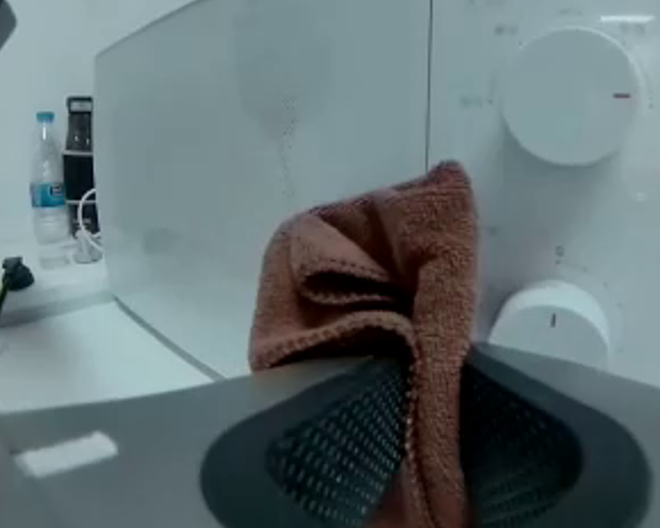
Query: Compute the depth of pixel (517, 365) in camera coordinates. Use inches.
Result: It's 3.3 inches away.
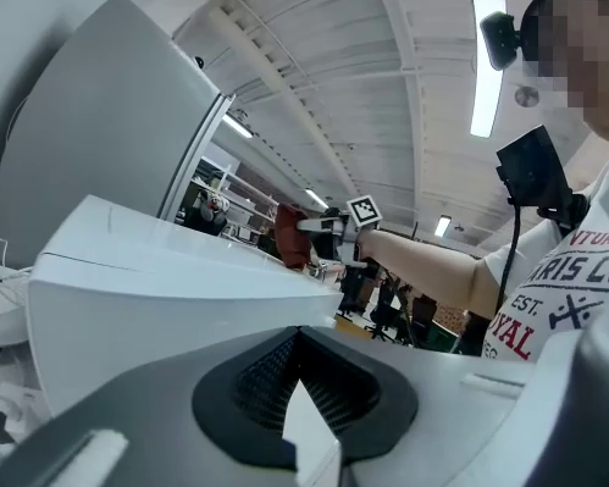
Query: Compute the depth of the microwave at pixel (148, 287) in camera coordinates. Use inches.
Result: It's 3.7 inches away.
